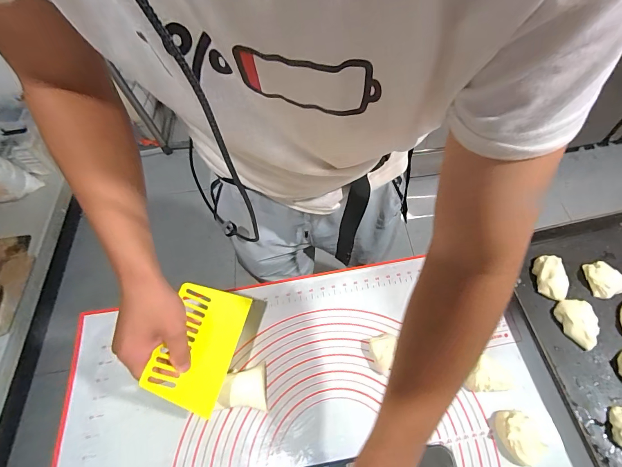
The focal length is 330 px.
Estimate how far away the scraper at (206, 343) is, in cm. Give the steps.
Endpoints: (223, 290), (173, 404)
Physical span ≈ 16.3 cm
Span in the image = √((223 − 173)² + (404 − 290)²) = 124 px
Distance from the camera = focal length × physical span ÷ span in the image = 330 × 16.3 ÷ 124 = 43.4 cm
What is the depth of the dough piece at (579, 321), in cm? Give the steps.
Endpoints: (564, 299), (592, 350)
Physical span ≈ 9.6 cm
Span in the image = √((592 − 564)² + (350 − 299)²) = 58 px
Distance from the camera = focal length × physical span ÷ span in the image = 330 × 9.6 ÷ 58 = 54.6 cm
